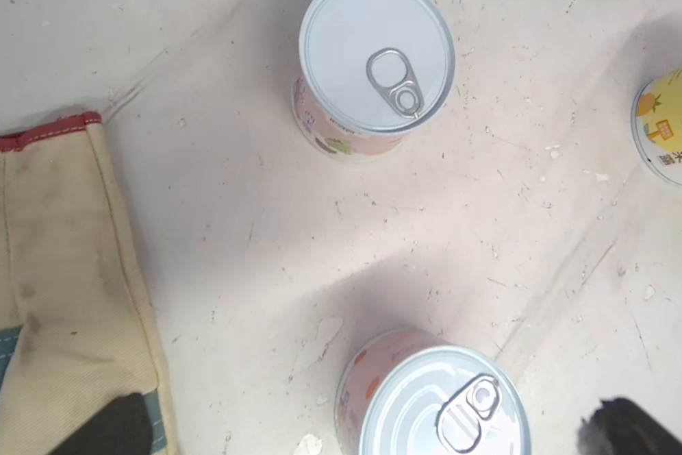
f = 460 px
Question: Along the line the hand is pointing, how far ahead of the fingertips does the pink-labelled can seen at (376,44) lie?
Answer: ~15.5 cm

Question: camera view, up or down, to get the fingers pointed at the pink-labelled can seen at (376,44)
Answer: up

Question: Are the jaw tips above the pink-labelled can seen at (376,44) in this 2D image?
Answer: no

